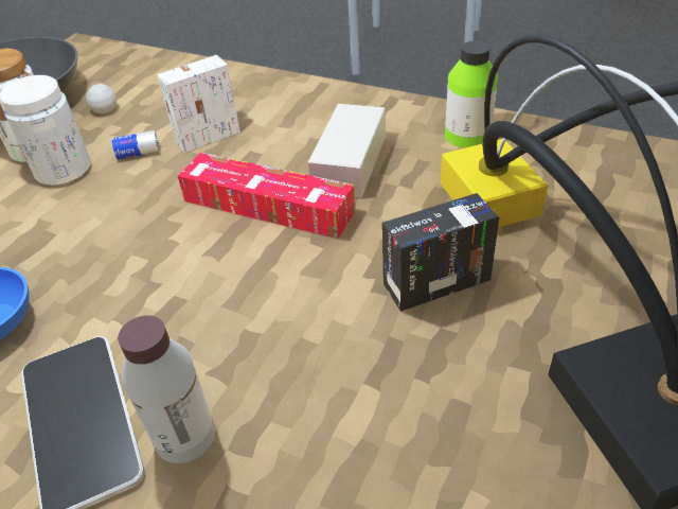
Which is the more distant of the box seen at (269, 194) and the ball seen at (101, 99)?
I'd go with the ball.
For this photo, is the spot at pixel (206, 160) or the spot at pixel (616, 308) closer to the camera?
The spot at pixel (616, 308).
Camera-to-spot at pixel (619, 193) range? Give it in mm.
It's 671 millimeters away.
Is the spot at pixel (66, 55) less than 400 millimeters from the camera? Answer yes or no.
no
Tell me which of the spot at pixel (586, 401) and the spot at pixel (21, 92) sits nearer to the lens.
The spot at pixel (586, 401) sits closer.
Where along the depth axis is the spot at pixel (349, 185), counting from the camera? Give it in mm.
I'd say 651 millimeters.
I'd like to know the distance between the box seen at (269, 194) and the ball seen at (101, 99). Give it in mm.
Close to 327 millimeters.
